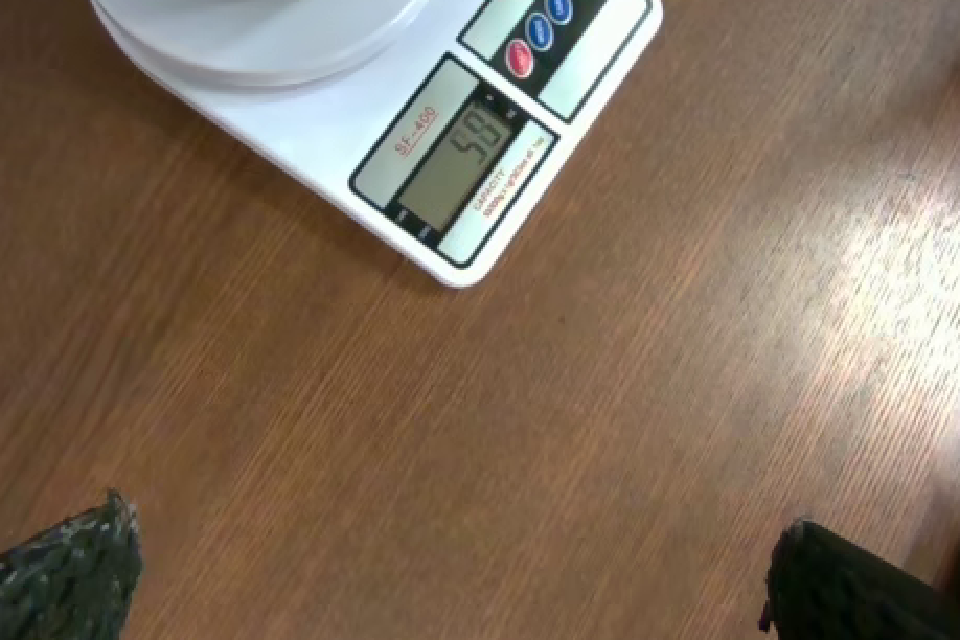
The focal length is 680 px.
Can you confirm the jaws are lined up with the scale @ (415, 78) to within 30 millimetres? No.
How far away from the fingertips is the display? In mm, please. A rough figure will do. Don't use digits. One hundred ninety-nine millimetres.
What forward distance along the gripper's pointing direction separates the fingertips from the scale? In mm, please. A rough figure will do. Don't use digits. Two hundred six millimetres.
